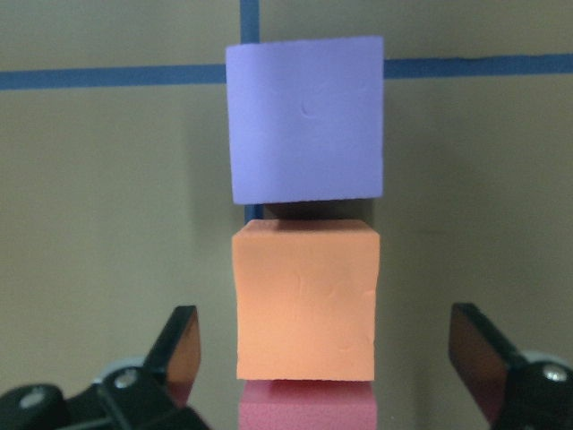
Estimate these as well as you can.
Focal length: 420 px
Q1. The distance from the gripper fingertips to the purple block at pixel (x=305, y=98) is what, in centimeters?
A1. 8.3 centimetres

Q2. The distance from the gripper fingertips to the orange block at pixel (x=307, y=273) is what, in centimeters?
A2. 1.9 centimetres

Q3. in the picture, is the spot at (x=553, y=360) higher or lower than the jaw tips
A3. lower

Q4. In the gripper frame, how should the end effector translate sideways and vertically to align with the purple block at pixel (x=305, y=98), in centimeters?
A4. 0.7 centimetres to the left, 8.1 centimetres up

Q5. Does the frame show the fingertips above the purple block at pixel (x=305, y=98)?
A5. no

